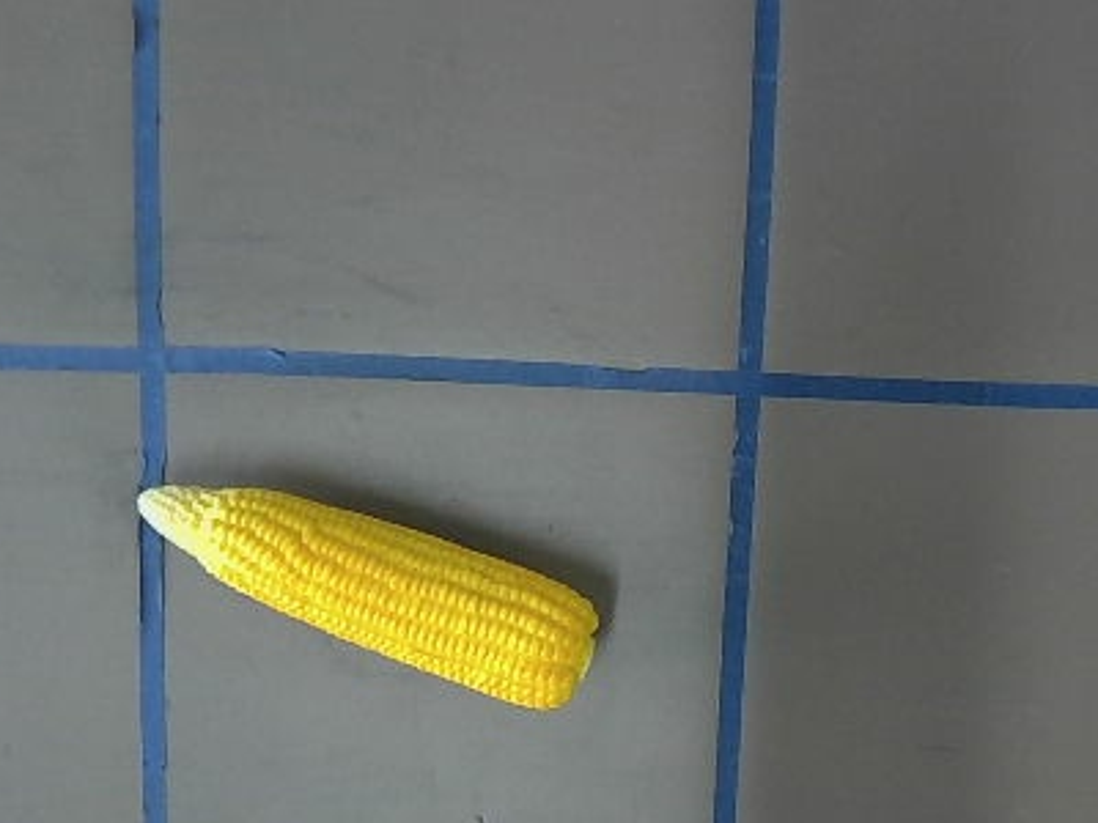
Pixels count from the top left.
1. What's your best estimate of how long the corn is?
A: 9.0 cm
B: 4.4 cm
C: 18.5 cm
D: 2.1 cm
C
2. Give your best guess for how wide the corn is.
A: 8.8 cm
B: 2.5 cm
C: 4.7 cm
C
